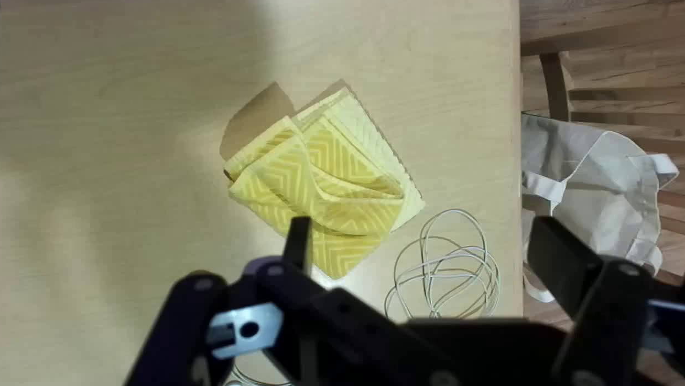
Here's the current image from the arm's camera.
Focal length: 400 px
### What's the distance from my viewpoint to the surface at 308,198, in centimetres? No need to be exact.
Depth: 49 centimetres.

